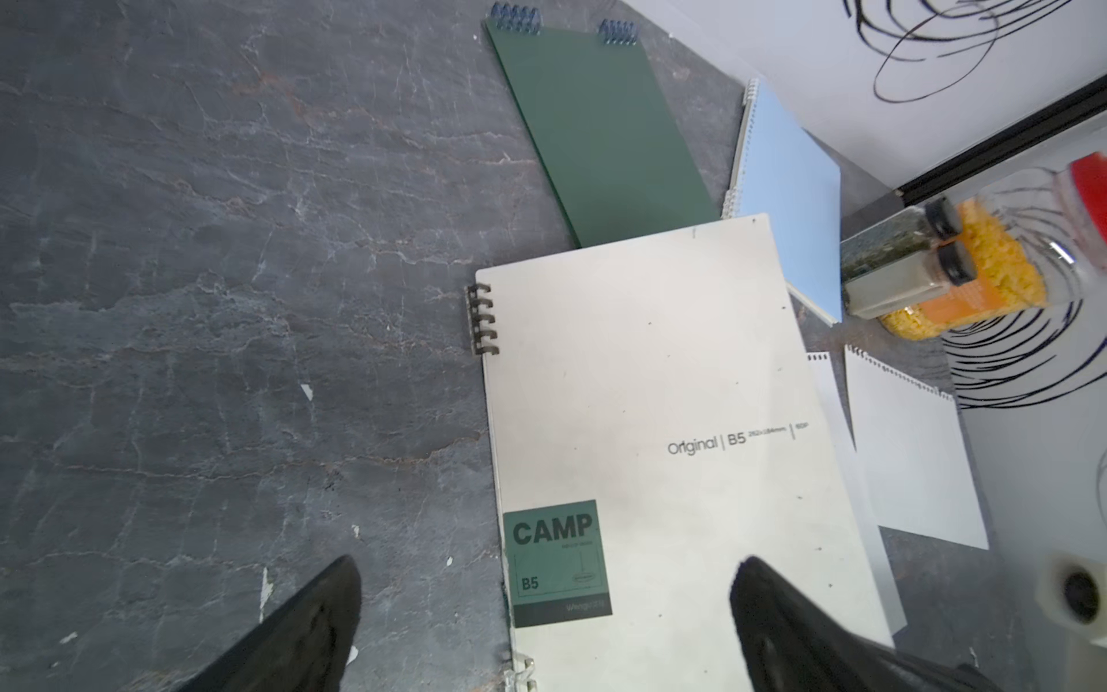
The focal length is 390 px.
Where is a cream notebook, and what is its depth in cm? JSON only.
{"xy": [666, 469], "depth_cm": 22.6}
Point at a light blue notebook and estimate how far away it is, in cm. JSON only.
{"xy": [786, 179], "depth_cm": 47.6}
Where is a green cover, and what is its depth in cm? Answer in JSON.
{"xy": [613, 150], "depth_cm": 35.8}
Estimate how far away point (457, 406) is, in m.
0.232
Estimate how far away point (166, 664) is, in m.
0.154
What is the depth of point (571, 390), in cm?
24.0
